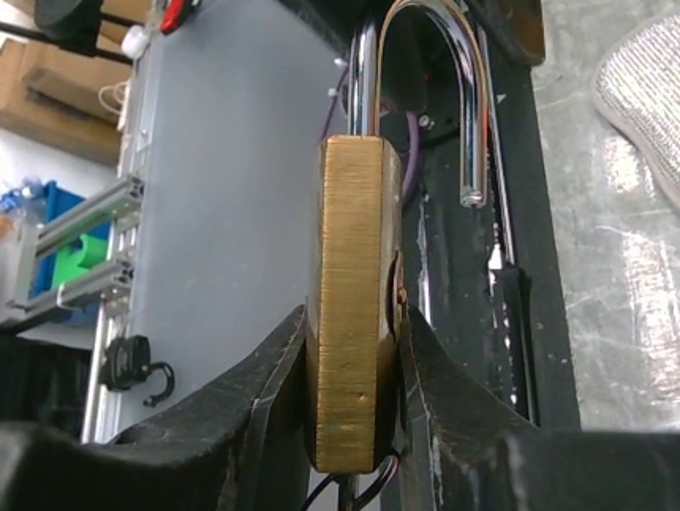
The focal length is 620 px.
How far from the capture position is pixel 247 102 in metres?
0.72

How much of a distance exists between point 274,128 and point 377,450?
596 millimetres

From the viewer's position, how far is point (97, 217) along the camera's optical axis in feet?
2.88

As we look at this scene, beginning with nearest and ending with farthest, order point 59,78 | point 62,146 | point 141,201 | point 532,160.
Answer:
point 532,160 → point 141,201 → point 59,78 → point 62,146

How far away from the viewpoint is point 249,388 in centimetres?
9.4

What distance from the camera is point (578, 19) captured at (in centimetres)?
45.1

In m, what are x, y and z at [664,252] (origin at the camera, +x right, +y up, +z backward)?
(0.196, 0.002, -0.363)

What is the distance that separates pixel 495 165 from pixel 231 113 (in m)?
0.38

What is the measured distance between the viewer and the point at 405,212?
1.668ft

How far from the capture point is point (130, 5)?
2206 mm

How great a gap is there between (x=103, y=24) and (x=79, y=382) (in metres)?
1.44

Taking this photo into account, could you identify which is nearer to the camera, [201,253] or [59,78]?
[201,253]

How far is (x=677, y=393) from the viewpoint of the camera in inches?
13.32

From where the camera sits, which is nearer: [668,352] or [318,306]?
[318,306]

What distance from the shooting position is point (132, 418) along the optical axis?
0.70m

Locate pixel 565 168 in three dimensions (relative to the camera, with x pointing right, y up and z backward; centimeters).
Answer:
(15.8, 6.1, -42.5)

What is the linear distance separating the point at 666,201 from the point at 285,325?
1.069ft
